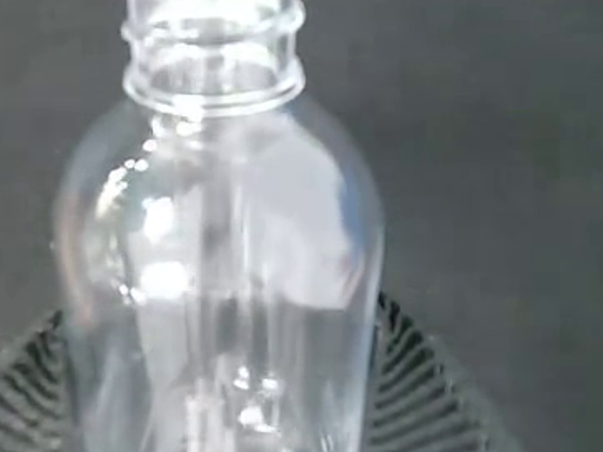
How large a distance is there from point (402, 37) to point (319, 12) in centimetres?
2.4

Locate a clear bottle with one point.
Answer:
(218,170)

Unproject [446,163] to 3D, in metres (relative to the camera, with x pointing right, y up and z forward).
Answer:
(0.039, 0.017, 0.207)

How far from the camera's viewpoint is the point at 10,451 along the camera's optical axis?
0.302 ft

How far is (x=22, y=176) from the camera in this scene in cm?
20.2

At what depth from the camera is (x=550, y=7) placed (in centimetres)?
20.8

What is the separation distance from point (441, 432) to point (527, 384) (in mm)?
122

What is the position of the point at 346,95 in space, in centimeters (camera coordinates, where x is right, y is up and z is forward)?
(1.2, 3.6, 20.6)

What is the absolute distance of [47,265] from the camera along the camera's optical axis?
203 mm

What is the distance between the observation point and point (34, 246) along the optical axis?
0.202 m

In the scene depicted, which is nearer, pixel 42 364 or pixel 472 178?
pixel 42 364

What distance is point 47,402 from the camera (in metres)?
0.101

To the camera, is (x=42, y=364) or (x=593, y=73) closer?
(x=42, y=364)

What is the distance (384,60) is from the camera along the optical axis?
0.675ft

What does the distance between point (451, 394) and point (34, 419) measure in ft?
0.181

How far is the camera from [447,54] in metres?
0.207

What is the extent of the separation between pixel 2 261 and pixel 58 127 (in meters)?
0.040
